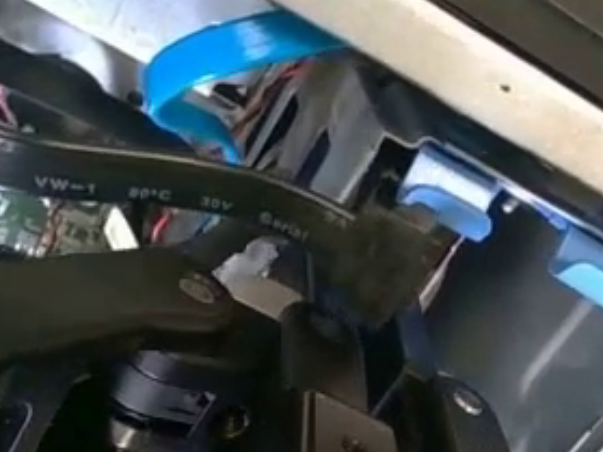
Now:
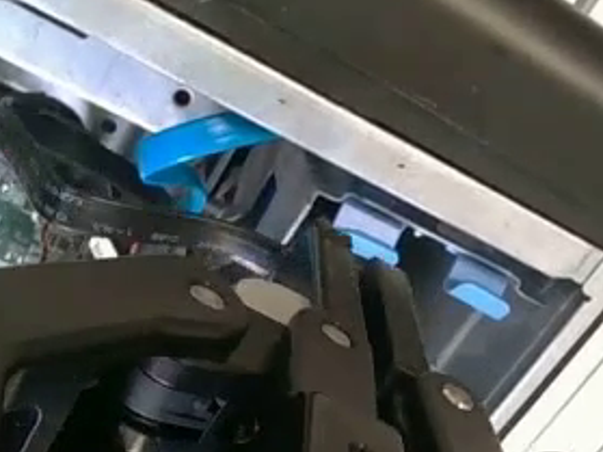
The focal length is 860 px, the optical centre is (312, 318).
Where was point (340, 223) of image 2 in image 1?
[413, 179]
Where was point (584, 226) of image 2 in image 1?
out of view
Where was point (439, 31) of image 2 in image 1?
out of view
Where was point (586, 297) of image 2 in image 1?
out of view
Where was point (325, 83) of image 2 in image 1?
out of view
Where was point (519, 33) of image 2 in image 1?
out of view
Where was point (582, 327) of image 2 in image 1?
out of view
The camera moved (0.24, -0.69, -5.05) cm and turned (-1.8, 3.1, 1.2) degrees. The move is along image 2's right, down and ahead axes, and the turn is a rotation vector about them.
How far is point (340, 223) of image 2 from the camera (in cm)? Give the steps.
Same point in image 1: (413, 179)
Lens distortion: small
Corrected for the turn = (413, 179) rotated by (1.8, -3.1, -1.2) degrees = (363, 150)
Shift in y = 150 - 223 = -73 px
Pixels from centre = 150 - 318 = -168 px
Depth = (focal length * move down - pixels from centre * move ahead) / shift = (860 * (-0.69) - (-168) * (-5.05)) / (-73) = (-593.4 - 848.4) / (-73) = -1441.8 / (-73) = 19.8 cm
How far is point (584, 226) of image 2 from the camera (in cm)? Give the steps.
Same point in image 1: out of view, so can't triangulate
Depth by eye ~ 18.8 cm
